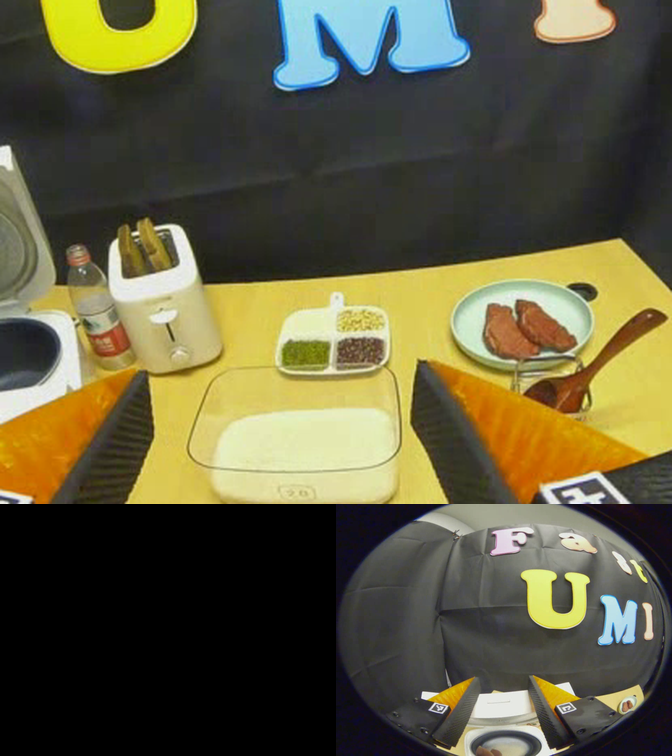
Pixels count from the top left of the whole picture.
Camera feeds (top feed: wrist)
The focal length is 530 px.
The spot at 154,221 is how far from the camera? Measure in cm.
92.9
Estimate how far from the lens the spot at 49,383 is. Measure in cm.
46.1
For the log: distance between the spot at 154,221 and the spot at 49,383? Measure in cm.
52.2
